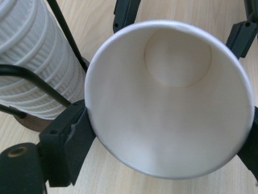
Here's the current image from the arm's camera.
What width must the gripper clear to close on the cup at (168,97)? Reply in plain English.
The cup at (168,97) is approximately 7.1 cm in width.
What's the range from the camera to the cup at (168,97)? Reply in plain English.
Relative to the camera, the cup at (168,97) sits at a depth of 13.4 cm.
